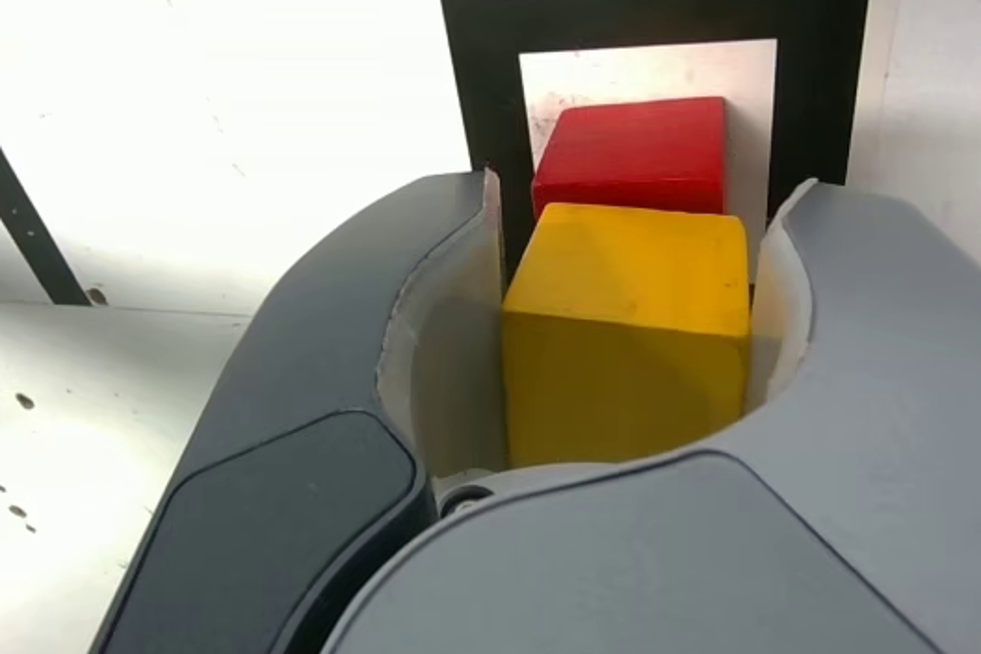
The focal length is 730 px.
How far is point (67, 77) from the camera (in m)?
0.22
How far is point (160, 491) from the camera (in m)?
0.36
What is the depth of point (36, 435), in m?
0.36
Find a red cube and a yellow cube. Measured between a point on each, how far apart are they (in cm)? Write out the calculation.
Red cube: pixel (634, 155), depth ≈ 16.1 cm
Yellow cube: pixel (628, 329), depth ≈ 11.5 cm
Difference in the image plane ≈ 3.5 cm
Depth difference = 16.1 - 11.5 = 4.6 cm
Straight-line distance = √(difference in the image plane² + depth difference²) = √(3.5² + 4.6²) = 5.8 cm
